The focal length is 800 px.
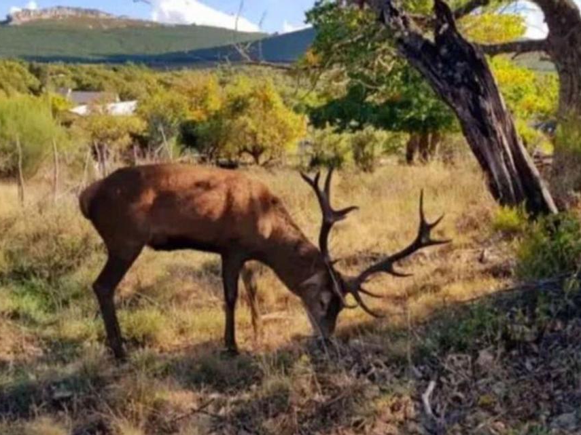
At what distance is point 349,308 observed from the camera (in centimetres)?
579

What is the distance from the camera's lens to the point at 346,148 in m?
21.1

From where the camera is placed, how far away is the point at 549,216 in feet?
20.3

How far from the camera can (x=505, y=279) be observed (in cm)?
609

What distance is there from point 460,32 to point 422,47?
447 millimetres

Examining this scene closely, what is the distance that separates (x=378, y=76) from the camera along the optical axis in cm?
1210

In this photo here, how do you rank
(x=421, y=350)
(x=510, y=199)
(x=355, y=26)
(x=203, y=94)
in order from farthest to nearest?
(x=203, y=94), (x=355, y=26), (x=510, y=199), (x=421, y=350)

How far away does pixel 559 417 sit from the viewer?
4.04 meters

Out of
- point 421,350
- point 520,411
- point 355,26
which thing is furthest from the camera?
point 355,26

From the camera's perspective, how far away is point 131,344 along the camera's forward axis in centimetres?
597

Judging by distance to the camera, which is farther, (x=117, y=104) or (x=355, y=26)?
(x=117, y=104)

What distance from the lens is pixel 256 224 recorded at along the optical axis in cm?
573

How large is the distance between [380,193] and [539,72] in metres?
4.90

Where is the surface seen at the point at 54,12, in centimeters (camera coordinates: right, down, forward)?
(-433, -378, 1491)

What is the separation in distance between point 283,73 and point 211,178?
322cm

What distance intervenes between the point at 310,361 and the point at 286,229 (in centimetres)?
117

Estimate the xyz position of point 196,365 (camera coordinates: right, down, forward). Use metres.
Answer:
(-0.63, 0.99, 5.37)

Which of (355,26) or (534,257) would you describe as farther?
(355,26)

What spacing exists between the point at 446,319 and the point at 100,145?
36.4 ft

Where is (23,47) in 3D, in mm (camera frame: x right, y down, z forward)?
(-11202, -7168, 34096)

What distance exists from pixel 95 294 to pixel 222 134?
21.4 m

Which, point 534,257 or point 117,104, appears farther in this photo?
point 117,104

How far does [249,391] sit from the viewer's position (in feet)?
15.9
